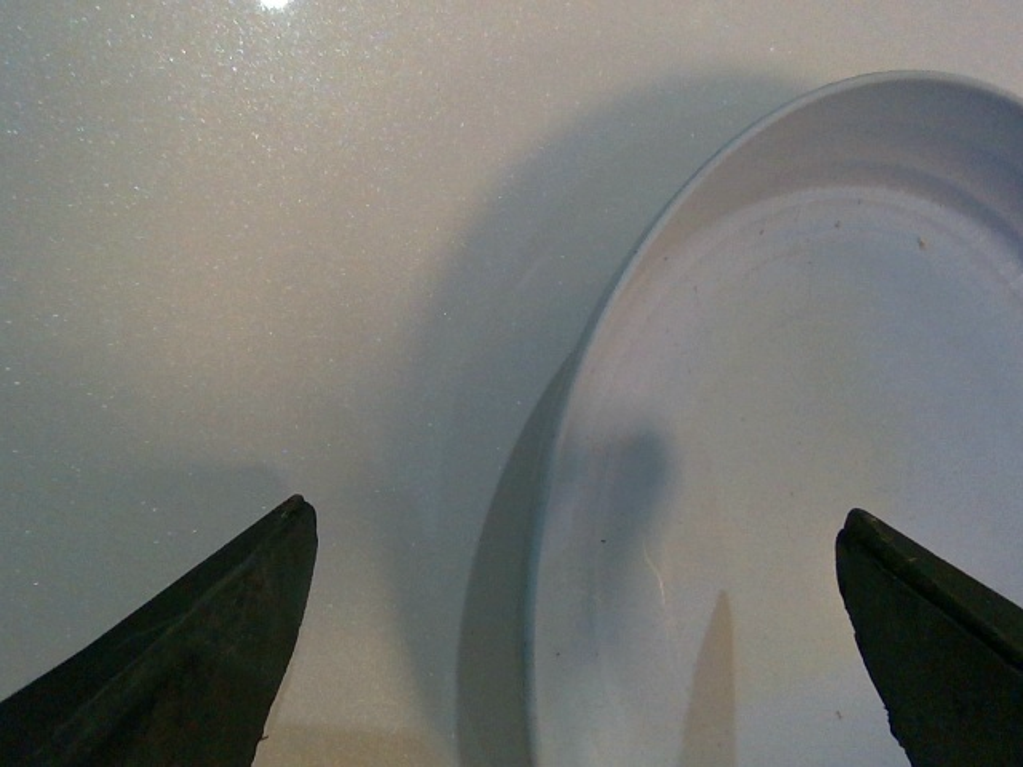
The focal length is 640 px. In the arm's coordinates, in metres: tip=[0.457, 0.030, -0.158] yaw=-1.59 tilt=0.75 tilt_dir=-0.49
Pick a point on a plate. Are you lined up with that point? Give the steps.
Plate: pixel (800, 416)
Spot straight below the gripper: (515, 517)
Offset right in the picture ~ 0.063 m
Offset up in the picture ~ 0.021 m
Picture right, in the arm's axes = (cos(yaw), sin(yaw)) = (cos(-1.59), sin(-1.59)) = (-0.019, -1.000)
Picture up, in the arm's axes = (-sin(yaw), cos(yaw)) = (1.000, -0.019)
Move = offset right * picture right + offset up * picture up = 0.063 * (-0.019, -1.000) + 0.021 * (1.000, -0.019) = (0.020, -0.063) m
Target = tip + move = (0.457, 0.030) + (0.020, -0.063) = (0.477, -0.033) m
Length of the move = sqrt(0.020**2 + (-0.063)**2) = 0.066 m
Lined up (within 0.02 m)? 0.066 >= 0.02, so no
